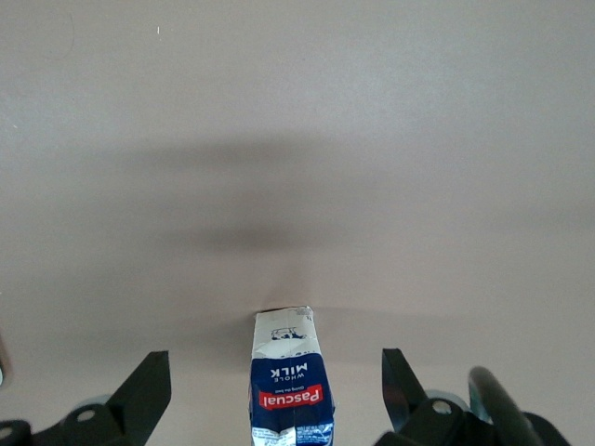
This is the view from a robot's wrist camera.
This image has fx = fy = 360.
The distance between the camera and point (36,221) comes out to 45 cm.
The actual distance between point (523,165) and point (352,65) is close to 23 cm.
In camera coordinates, point (352,65) has a depth of 39 cm.
From the lens, point (523,165) is about 42 cm away.
